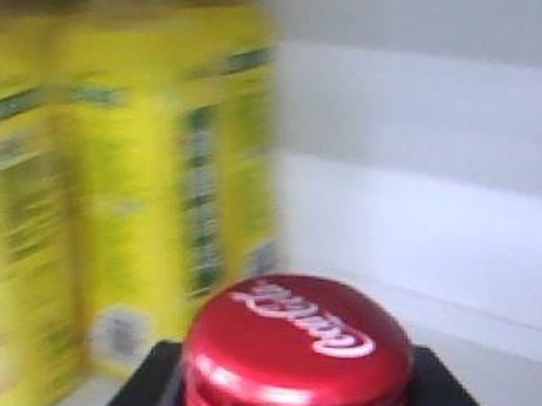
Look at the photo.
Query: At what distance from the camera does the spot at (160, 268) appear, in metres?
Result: 0.373 metres
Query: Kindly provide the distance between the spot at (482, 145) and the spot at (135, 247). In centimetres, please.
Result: 17.1 centimetres
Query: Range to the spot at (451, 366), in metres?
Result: 0.412 metres
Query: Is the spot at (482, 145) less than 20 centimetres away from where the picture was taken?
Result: no
